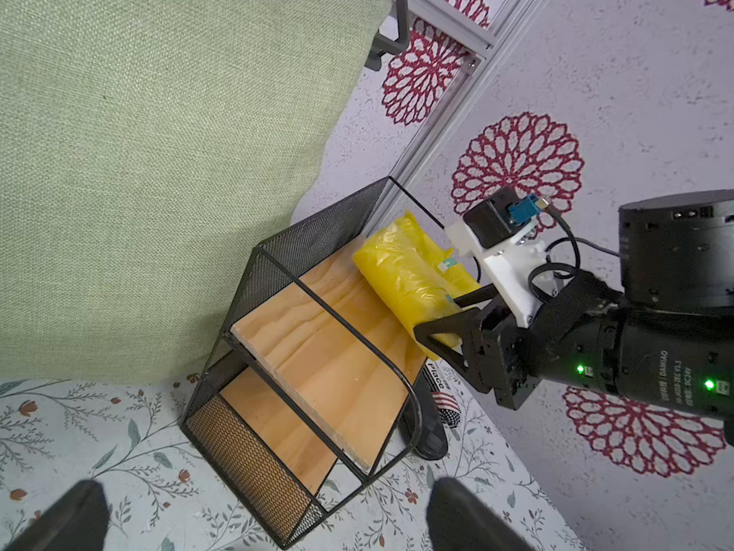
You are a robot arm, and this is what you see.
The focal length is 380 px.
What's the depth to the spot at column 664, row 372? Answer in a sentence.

The z-distance from the camera to the spot at column 664, row 372 is 0.273 m.

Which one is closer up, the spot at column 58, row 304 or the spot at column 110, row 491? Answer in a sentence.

Depth-wise, of the spot at column 58, row 304 and the spot at column 110, row 491, the nearer is the spot at column 58, row 304.

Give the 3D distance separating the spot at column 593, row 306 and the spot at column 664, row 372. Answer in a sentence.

Taking depth into account, the spot at column 593, row 306 and the spot at column 664, row 372 are 0.054 m apart.

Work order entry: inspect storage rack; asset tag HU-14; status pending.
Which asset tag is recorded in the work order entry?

HU-14

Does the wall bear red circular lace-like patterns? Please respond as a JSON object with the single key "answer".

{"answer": "yes"}

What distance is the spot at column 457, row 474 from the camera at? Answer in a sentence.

The estimated depth of the spot at column 457, row 474 from the camera is 0.587 m.

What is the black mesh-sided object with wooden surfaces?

It is a two-tier shelf rack with a black metal frame.

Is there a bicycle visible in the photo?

No, there is not.

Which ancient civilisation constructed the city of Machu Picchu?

Machu Picchu was constructed by the Inca civilisation.

